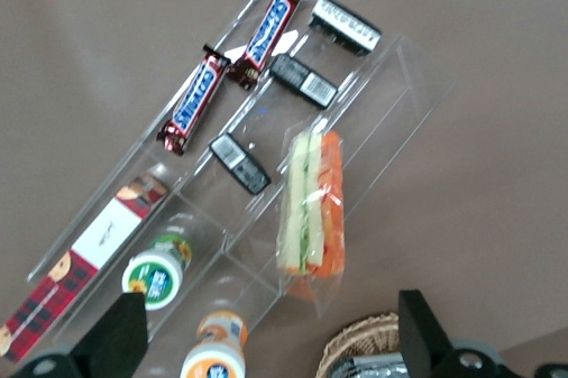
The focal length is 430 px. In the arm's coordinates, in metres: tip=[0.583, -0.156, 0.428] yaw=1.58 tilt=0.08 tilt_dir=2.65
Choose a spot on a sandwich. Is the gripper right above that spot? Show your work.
Sandwich: at (311, 205)
Spot straight below the gripper: (284, 189)
Offset right in the image ~ 0.024 m
Offset up in the image ~ -0.011 m
Image right, in the arm's axes = (cos(yaw), sin(yaw)) = (cos(1.58), sin(1.58)) = (-0.009, 1.000)
Image up, in the arm's axes = (-sin(yaw), cos(yaw)) = (-1.000, -0.009)
Move = offset right * image right + offset up * image up = 0.024 * (-0.009, 1.000) + (-0.011) * (-1.000, -0.009) = (0.011, 0.024) m
Goal = tip + move = (0.583, -0.156) + (0.011, 0.024) = (0.594, -0.132) m
Distance to move = sqrt(0.011**2 + 0.024**2) = 0.026 m
Lined up (within 0.02 m)? 0.026 >= 0.02, so no
